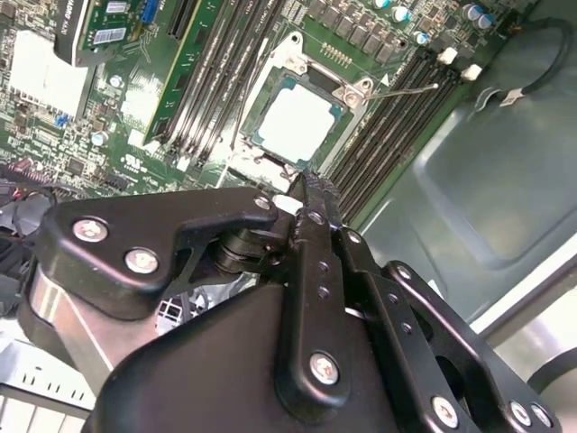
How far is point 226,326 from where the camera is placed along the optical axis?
0.070 m

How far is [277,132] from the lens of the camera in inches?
9.85

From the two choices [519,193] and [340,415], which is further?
[519,193]

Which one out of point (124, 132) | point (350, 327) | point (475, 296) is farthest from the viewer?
point (124, 132)

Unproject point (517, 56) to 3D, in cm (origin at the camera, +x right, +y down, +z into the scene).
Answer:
(13.9, -9.6, 21.3)

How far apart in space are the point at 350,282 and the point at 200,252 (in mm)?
45

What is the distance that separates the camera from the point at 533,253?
145mm

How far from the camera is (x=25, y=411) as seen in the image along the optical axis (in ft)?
1.552

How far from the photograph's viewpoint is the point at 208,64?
232 mm

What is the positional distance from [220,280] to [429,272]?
139mm

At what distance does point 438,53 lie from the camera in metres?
0.217

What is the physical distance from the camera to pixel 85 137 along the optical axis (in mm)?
261

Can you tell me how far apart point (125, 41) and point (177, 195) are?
0.163 m

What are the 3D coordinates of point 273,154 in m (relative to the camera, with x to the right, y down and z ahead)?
(-0.010, -0.044, 0.261)

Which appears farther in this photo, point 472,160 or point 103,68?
point 103,68

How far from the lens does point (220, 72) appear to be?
0.236 metres

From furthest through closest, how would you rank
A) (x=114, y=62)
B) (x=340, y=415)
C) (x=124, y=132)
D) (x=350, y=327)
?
(x=124, y=132) → (x=114, y=62) → (x=350, y=327) → (x=340, y=415)

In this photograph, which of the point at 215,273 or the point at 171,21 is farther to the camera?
the point at 171,21

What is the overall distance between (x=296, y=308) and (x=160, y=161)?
0.746ft

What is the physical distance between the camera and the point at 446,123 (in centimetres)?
25.3

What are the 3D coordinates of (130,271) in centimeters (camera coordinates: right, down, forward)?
(-2.9, 1.1, 6.6)

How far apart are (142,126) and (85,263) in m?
0.218
